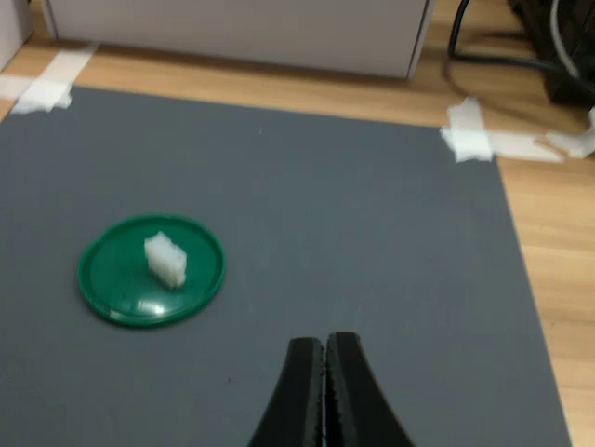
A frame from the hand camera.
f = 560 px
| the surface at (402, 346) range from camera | 33.5 centimetres |
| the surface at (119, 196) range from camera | 40.1 centimetres |
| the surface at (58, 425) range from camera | 28.7 centimetres |
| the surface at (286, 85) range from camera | 51.5 centimetres |
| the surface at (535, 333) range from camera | 35.0 centimetres |
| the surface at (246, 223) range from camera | 39.4 centimetres |
